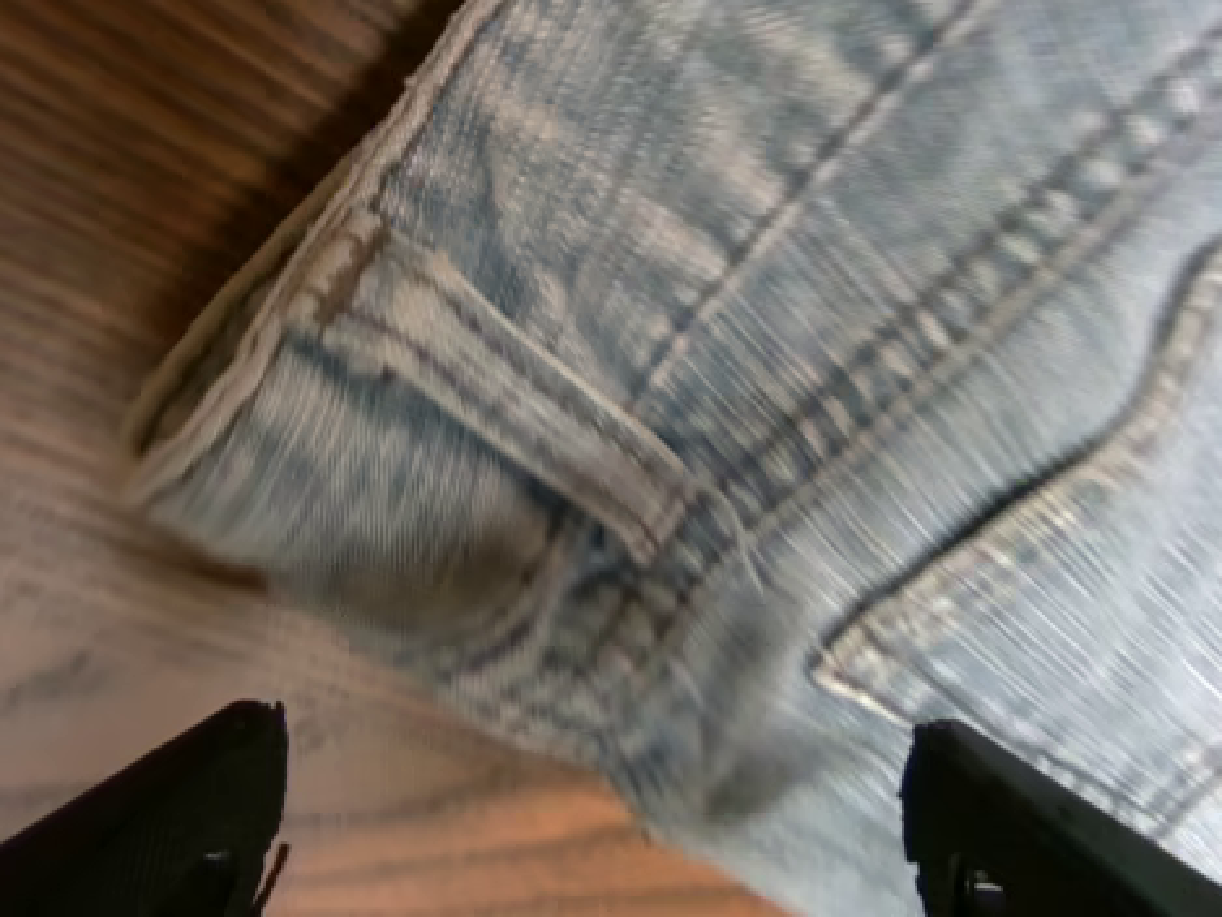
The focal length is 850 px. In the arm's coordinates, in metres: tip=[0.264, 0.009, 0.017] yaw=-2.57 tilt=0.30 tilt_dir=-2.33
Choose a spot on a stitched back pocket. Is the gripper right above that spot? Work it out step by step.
Stitched back pocket: pixel (1139, 626)
Spot straight below the gripper: (534, 603)
Error right in the picture ≈ 0.124 m
Error up in the picture ≈ -0.029 m
Picture right, in the arm's axes = (cos(yaw), sin(yaw)) = (cos(-2.57), sin(-2.57)) = (-0.841, -0.541)
Picture up, in the arm's axes = (-sin(yaw), cos(yaw)) = (0.541, -0.841)
Move = error right * picture right + error up * picture up = 0.124 * (-0.841, -0.541) + (-0.029) * (0.541, -0.841) = (-0.120, -0.043) m
Goal = tip + move = (0.264, 0.009) + (-0.120, -0.043) = (0.144, -0.034) m
Length of the move = sqrt((-0.120)^2 + (-0.043)^2) = 0.127 m
Lined up (within 0.02 m)? 0.127 >= 0.02, so no
